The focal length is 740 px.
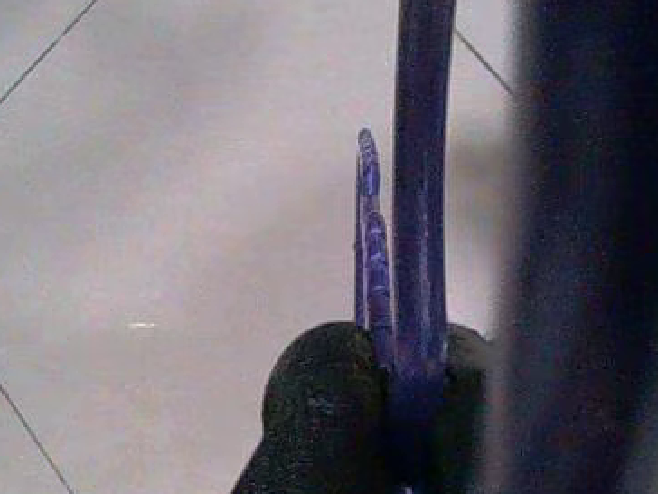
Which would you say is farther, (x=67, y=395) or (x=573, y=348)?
(x=67, y=395)

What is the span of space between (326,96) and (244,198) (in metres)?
0.119

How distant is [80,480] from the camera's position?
716 mm

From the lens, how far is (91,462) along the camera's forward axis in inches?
28.08

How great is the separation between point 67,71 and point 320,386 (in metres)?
0.768

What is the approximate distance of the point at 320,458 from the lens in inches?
2.56

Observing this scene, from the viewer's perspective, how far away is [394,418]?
7.2 centimetres

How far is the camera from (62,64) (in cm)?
77.1

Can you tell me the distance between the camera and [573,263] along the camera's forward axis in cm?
8.2

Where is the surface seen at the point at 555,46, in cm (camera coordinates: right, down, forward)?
(2.7, -2.4, 9.0)

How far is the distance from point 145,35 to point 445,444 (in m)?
0.740

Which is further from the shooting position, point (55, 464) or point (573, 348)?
point (55, 464)

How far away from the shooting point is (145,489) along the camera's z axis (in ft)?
2.276

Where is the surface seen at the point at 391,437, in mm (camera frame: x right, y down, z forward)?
(6, 19, 71)

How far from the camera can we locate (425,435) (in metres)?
0.070

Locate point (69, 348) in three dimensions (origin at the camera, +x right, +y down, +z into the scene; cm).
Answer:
(-26.3, 10.3, 73.2)

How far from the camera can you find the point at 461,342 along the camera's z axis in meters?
0.081

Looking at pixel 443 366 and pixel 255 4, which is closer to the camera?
pixel 443 366

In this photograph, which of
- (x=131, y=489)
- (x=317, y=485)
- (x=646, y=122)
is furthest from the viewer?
(x=131, y=489)

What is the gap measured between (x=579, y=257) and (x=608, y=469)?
0.081ft

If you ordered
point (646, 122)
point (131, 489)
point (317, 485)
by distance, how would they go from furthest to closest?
1. point (131, 489)
2. point (646, 122)
3. point (317, 485)

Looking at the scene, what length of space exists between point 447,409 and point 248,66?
671 millimetres
